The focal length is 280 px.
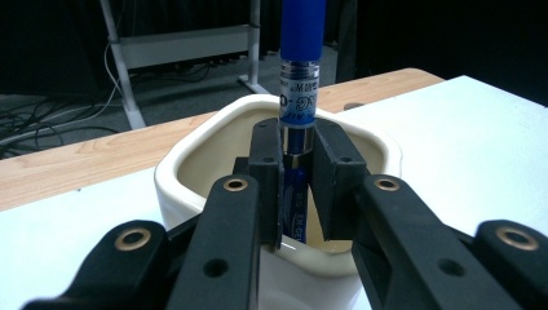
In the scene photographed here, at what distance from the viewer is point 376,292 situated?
6.3cm

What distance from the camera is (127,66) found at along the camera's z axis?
1.408 metres

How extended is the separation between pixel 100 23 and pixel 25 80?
0.466 metres

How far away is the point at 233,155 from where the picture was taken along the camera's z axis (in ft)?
0.491

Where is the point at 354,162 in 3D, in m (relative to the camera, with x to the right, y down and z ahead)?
(0.022, 0.002, 0.077)

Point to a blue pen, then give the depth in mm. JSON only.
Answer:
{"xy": [300, 71], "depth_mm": 76}

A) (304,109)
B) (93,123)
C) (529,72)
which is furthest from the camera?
(93,123)

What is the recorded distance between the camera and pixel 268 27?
216.3 centimetres

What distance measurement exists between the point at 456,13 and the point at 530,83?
1.169 feet

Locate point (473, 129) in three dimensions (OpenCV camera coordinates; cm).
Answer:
(25.4, -3.3, 35.5)

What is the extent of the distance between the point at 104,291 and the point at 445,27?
1317 mm

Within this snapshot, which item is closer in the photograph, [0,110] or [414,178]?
[414,178]

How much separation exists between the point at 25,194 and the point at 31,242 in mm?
74

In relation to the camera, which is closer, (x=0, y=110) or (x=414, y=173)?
(x=414, y=173)

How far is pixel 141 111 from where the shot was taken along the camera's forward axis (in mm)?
1552

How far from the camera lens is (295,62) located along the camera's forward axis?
7.6 cm

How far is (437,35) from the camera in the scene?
1089 millimetres

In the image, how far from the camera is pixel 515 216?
0.243 m

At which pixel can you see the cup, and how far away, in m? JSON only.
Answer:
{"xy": [194, 160], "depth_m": 0.118}
